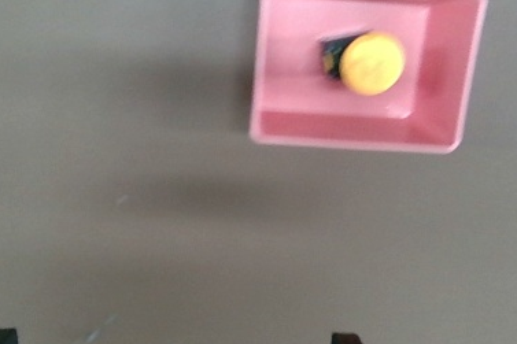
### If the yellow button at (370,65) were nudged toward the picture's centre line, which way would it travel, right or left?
left

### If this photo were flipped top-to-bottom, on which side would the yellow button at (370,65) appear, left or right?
right

